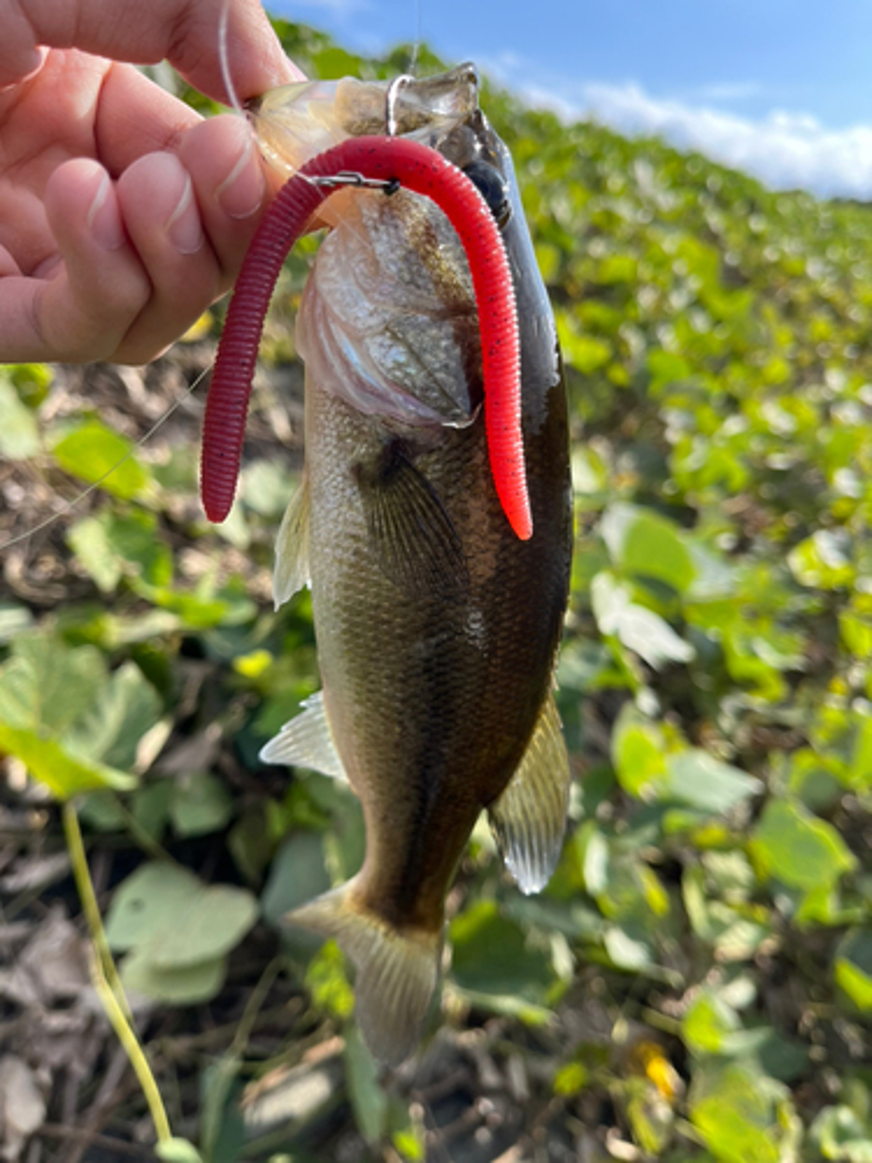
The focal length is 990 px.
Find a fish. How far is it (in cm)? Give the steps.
Position in the image: (419, 540)
Opposite edges: (405, 80), (412, 1050)
Size in the image = sqrt((412 - 405)^2 + (1050 - 80)^2) = 970 px
Actual size: about 22.9 cm
Distance from the camera = focal length * actual size / size in the image = 990 * 22.9 / 970 = 23.4 cm
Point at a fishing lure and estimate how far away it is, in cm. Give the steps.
Position in the image: (266, 275)
Opposite edges: (205, 438), (489, 215)
Size in the image = sqrt((489 - 205)^2 + (438 - 215)^2) = 361 px
Actual size: about 6.9 cm
Distance from the camera = focal length * actual size / size in the image = 990 * 6.9 / 361 = 18.9 cm
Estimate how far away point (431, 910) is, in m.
0.283
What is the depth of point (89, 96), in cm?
26.8
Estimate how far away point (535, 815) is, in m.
0.262
